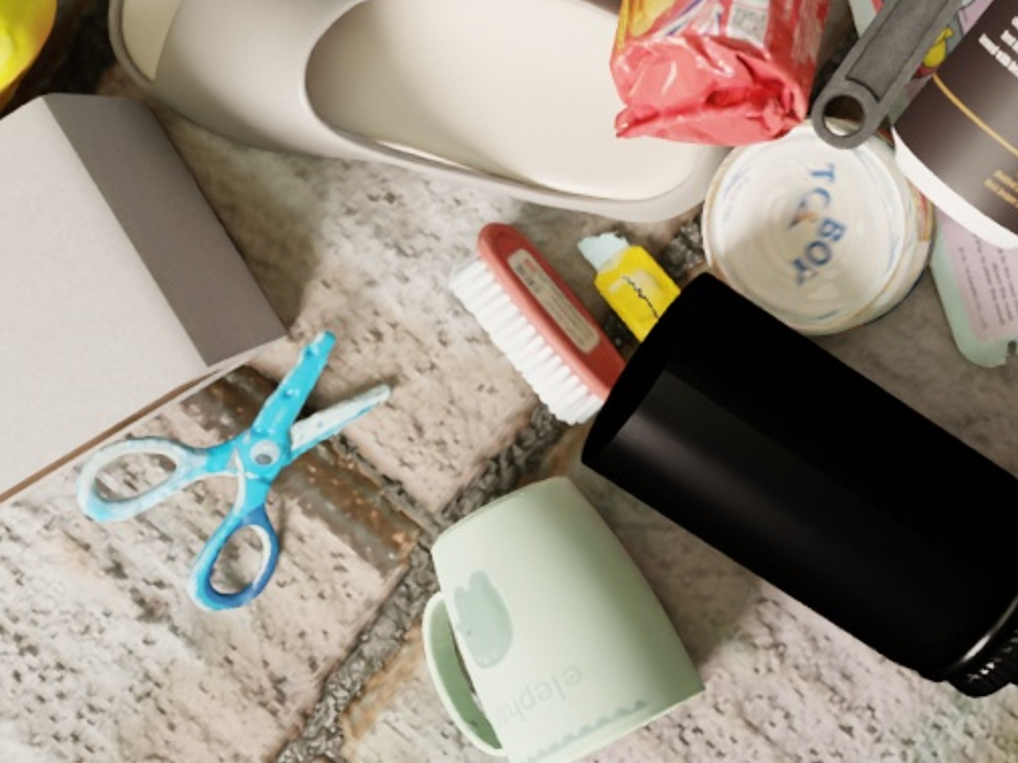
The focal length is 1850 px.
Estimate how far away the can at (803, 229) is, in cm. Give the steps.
Edge pixels: (700, 226), (933, 226)
Physical size ≈ 9.1 cm
Apparent size = 933 − 700 = 233 px
Distance = focal length × physical size / apparent size = 1850 × 9.1 / 233 = 72.3 cm
